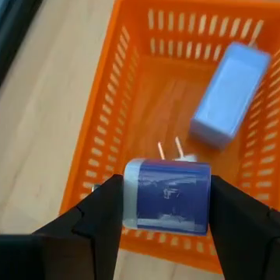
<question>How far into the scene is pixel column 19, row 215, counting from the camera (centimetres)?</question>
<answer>Looks like 19.8 cm.</answer>
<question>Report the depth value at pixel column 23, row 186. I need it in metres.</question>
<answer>Close to 0.203 m.</answer>
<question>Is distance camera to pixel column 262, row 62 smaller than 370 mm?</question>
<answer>Yep.</answer>
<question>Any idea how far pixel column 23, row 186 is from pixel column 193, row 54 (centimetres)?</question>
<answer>The distance is about 17.0 cm.</answer>
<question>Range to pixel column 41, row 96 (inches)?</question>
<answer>I'd estimate 8.6 in.</answer>
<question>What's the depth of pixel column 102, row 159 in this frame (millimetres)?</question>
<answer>Looks like 166 mm.</answer>
